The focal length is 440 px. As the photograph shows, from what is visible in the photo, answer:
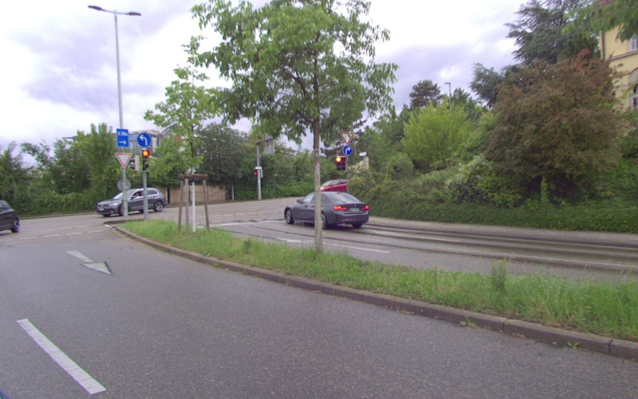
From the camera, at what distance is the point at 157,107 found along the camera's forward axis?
1215 centimetres

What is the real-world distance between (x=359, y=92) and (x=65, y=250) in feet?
31.5

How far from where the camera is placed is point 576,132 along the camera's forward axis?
14.1 meters

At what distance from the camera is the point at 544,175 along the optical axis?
48.5ft

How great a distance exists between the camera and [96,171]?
41852 mm

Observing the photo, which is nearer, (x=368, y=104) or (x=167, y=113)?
(x=368, y=104)

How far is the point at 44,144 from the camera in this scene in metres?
45.9

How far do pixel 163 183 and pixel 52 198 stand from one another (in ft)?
30.6

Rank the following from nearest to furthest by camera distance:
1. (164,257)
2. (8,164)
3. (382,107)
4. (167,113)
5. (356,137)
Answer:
(382,107)
(356,137)
(164,257)
(167,113)
(8,164)

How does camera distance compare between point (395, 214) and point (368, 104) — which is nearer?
point (368, 104)

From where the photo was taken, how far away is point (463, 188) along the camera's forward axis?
1727 centimetres

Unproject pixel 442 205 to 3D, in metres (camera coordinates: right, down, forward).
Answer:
(5.18, 0.23, 18.08)

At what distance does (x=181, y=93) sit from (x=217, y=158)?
3446 centimetres

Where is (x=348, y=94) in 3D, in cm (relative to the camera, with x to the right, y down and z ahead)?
(59, -201, 855)

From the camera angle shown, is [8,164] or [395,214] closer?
[395,214]

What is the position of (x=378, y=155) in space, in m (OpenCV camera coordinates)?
(10.45, -7.50, 76.18)

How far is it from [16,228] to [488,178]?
69.1 ft

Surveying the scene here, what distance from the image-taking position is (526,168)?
15.0m

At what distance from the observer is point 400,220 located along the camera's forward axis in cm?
1964

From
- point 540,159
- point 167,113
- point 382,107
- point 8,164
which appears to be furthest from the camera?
point 8,164

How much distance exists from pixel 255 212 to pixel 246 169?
2153 cm

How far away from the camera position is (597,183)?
49.0 ft

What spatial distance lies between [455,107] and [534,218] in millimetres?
11865
